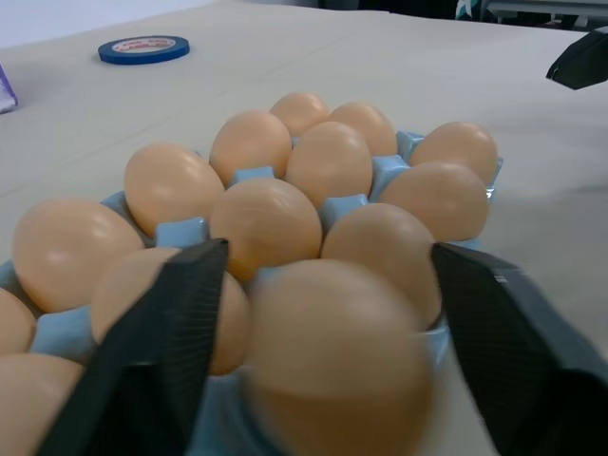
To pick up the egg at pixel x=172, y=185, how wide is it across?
About 0.040 meters

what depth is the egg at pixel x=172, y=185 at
About 0.161 meters

